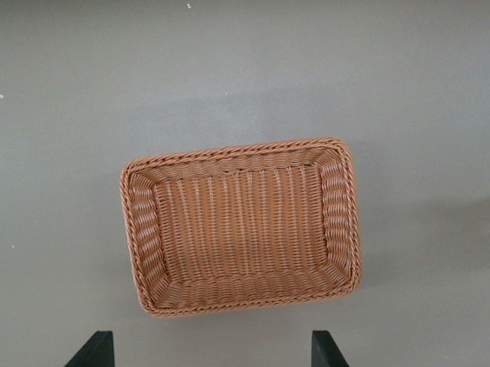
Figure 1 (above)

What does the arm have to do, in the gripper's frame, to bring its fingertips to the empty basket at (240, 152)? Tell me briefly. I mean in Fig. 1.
About 1.9 centimeters to the right, 11.9 centimeters up and 32.5 centimeters forward.
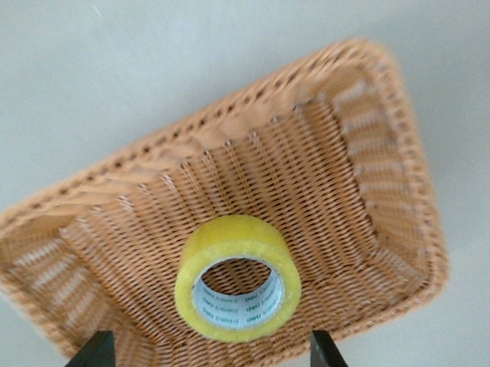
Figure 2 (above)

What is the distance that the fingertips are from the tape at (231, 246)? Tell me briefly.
Looks like 11.6 centimeters.
